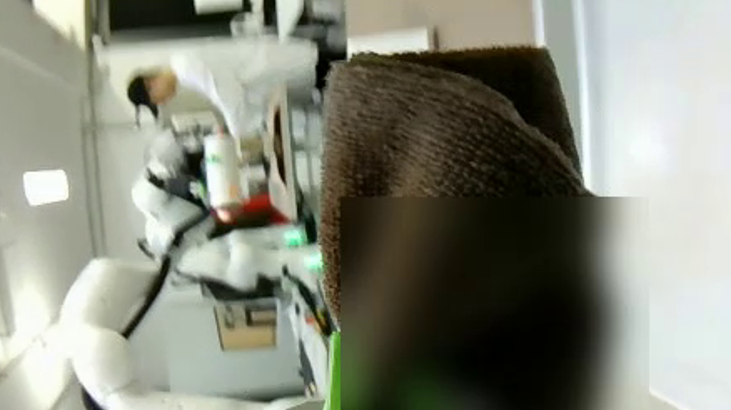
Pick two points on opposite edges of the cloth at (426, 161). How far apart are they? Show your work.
True span ≈ 6.8 cm
Edges: (322, 188), (569, 124)
Span in pixels = sqrt((569 - 322)^2 + (188 - 124)^2) = 255 px
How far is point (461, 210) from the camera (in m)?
0.125
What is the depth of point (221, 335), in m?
3.249
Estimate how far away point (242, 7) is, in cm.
481.1
